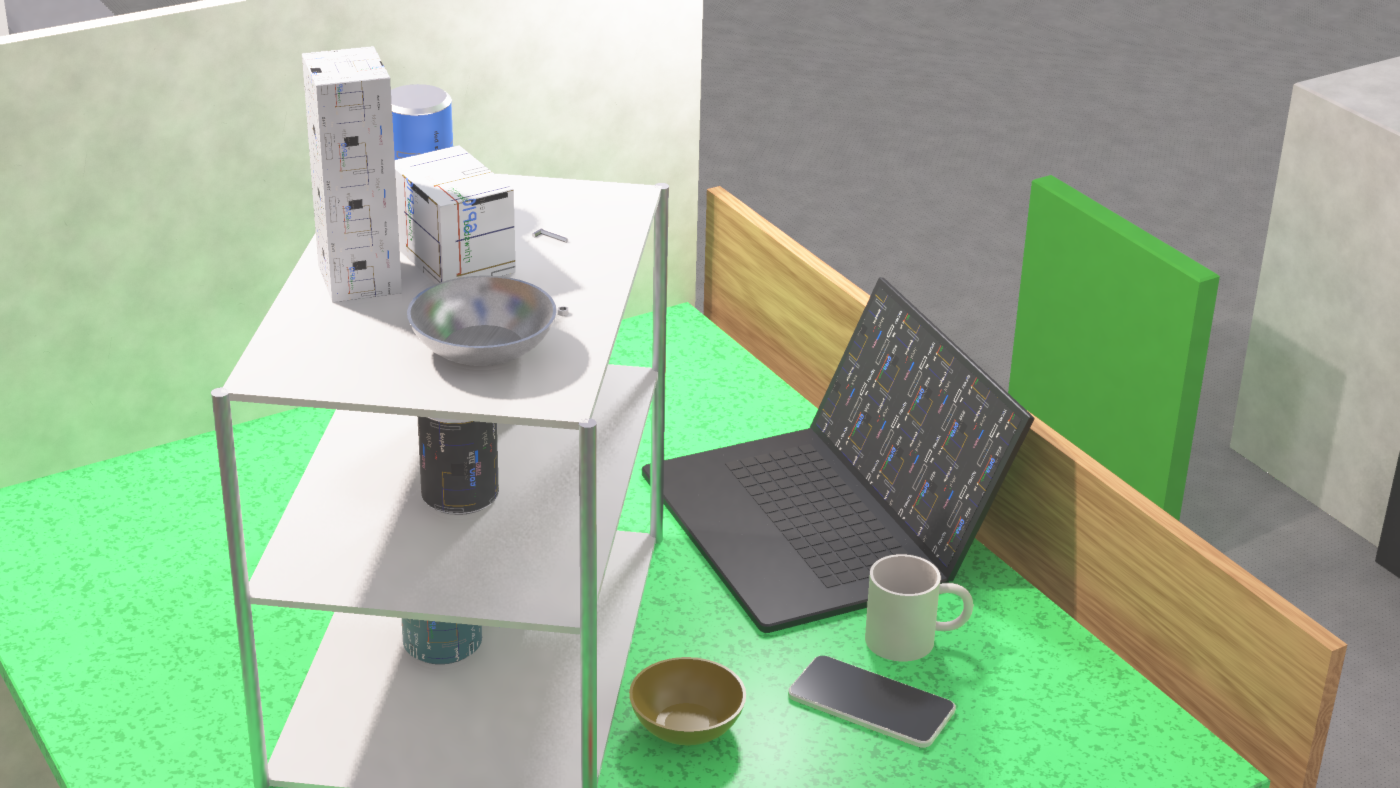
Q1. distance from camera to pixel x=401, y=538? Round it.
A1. 7 feet

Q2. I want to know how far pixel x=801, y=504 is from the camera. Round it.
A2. 8 feet

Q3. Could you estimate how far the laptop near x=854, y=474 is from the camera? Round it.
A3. 8 feet

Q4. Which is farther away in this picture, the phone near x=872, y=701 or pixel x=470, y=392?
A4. the phone near x=872, y=701

